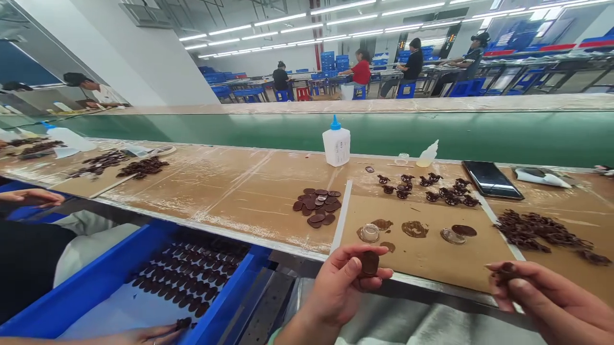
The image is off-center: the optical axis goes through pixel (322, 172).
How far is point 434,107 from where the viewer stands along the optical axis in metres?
0.922

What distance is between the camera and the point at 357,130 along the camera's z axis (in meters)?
0.813

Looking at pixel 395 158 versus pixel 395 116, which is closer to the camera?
pixel 395 158

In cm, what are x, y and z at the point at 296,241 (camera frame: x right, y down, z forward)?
(-5.4, 18.9, 31.3)

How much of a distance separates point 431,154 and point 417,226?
0.272m

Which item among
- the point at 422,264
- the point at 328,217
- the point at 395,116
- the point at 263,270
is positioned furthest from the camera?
the point at 395,116

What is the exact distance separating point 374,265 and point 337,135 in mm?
369

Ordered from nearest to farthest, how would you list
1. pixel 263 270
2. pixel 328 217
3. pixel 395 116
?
pixel 328 217 < pixel 263 270 < pixel 395 116

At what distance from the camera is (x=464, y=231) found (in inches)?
10.31

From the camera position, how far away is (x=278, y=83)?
144.56 inches

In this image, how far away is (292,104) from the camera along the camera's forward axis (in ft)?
4.350

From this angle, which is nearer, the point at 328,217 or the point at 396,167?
the point at 328,217

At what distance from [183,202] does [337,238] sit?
18.15 inches

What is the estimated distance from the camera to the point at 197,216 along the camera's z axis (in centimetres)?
39.7

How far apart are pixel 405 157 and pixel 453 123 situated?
0.498 metres

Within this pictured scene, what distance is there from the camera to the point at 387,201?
373mm

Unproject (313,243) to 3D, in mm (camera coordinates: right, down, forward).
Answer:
(-18, 191, 306)

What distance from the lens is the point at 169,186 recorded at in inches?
20.27

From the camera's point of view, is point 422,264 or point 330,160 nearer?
point 422,264

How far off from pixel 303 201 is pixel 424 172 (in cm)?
37.7

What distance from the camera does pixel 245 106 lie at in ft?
4.830

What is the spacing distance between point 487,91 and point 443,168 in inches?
189.10

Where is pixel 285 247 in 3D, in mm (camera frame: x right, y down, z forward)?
(-75, 200, 306)
